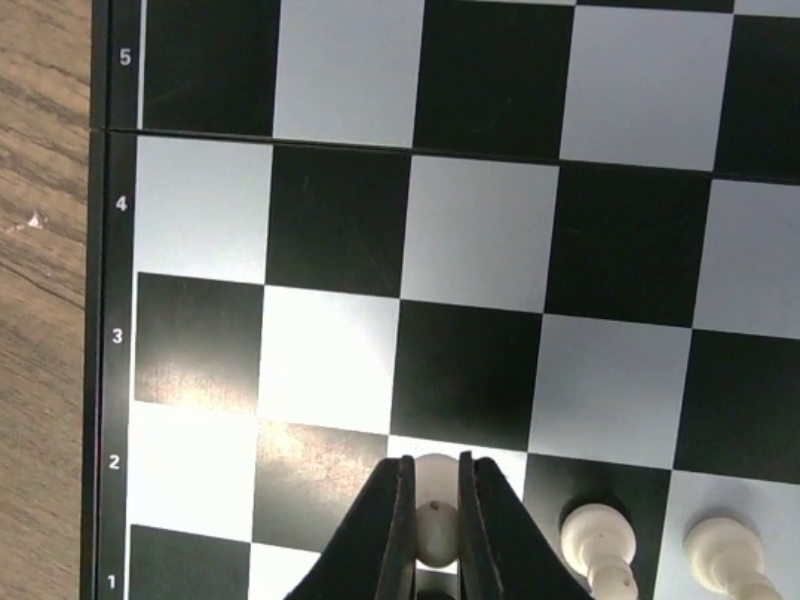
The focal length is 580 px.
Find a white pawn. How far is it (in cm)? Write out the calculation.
Position in the image: (598, 541)
Edges: (575, 511), (637, 595)
Span in the image = sqrt((637 - 575)^2 + (595 - 511)^2) = 104 px
True span: about 2.2 cm
Distance = focal length * true span / span in the image = 580 * 2.2 / 104 = 12.3 cm
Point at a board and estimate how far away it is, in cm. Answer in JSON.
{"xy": [523, 196], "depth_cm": 12.4}
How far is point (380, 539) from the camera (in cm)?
6.6
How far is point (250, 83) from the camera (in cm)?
12.9
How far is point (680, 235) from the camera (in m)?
0.121
